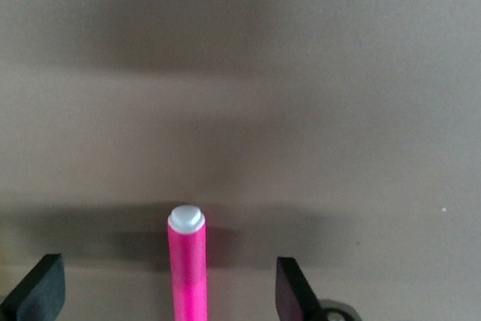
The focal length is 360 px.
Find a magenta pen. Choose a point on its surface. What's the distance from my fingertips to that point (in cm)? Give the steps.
Where the fingertips would meet: pixel (173, 264), depth ≈ 16.4 cm
Magenta pen: pixel (187, 219), depth ≈ 14.8 cm
Ahead = object depth - fingertip depth = 14.8 - 16.4 = -1.6 cm
Right of the fingertips ≈ 0.7 cm
Down from the fingertips ≈ -2.4 cm
Total distance = √(ahead² + right² + down²) = √((-1.6)² + 0.7² + (-2.4)²) = 3.0 cm
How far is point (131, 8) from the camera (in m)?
0.13
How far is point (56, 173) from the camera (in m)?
0.15
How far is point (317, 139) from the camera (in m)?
0.14
